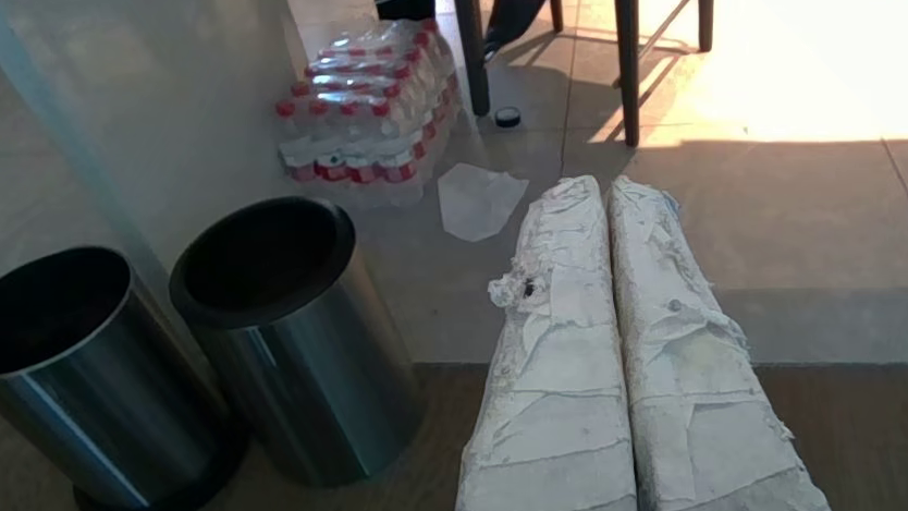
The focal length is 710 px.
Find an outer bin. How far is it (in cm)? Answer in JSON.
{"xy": [61, 382], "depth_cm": 72.8}
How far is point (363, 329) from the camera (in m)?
0.818
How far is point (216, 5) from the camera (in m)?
1.125
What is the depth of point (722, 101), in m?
1.517
